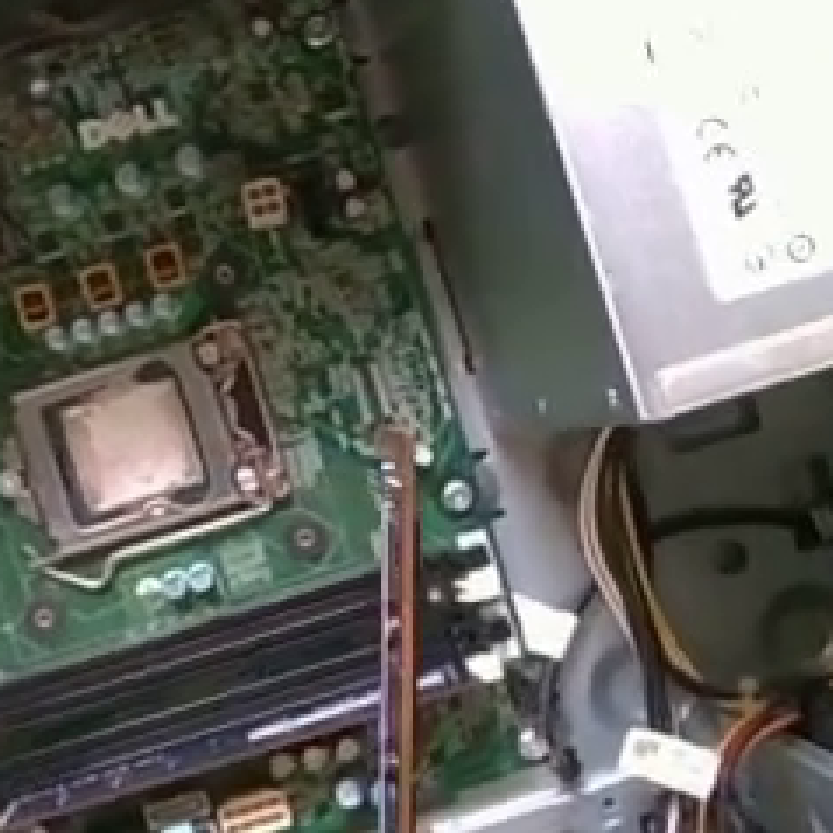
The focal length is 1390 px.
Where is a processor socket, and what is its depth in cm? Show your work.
Location: (148, 442)
Edges: (27, 477), (266, 408)
Size in pixels = √((266 − 27)² + (477 − 408)²) = 249 px
Real size ≈ 6.7 cm
Distance from the camera = focal length × real size ÷ size in pixels = 1390 × 6.7 ÷ 249 = 37.4 cm
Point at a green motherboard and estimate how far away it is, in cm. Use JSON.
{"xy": [54, 337], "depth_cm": 36.9}
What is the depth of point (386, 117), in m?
0.382
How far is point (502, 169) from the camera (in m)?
0.283
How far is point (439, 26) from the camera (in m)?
0.301
